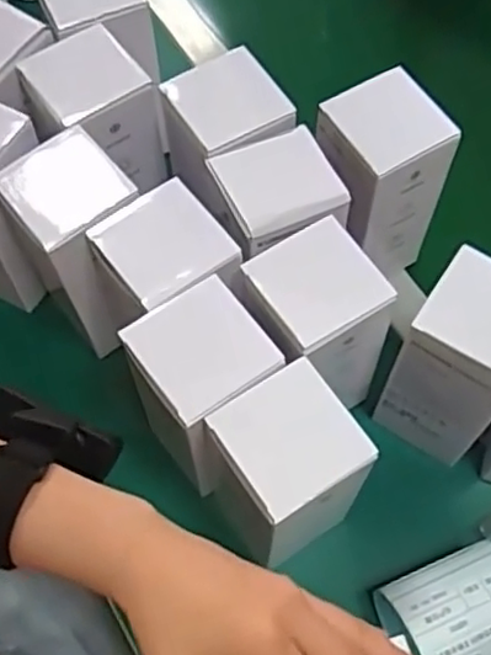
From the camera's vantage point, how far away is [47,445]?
1.248ft

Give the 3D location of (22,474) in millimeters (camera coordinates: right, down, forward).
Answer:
(-103, 69, 361)

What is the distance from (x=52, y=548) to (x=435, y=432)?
0.973 feet

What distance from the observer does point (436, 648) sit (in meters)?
0.457

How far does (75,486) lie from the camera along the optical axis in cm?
37.0

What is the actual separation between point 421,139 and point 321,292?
13.3 centimetres

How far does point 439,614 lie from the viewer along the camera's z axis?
0.467 m

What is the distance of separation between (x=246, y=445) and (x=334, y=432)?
0.160 ft

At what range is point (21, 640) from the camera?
16.66 inches

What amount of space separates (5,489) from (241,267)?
7.62 inches

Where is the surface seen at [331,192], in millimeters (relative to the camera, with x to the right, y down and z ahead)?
(55, -84, 492)

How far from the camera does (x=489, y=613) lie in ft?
1.527

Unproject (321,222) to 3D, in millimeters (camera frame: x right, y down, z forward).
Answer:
(48, -65, 485)

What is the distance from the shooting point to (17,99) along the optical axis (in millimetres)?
562

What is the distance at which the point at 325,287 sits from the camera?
0.466 m

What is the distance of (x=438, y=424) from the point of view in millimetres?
536
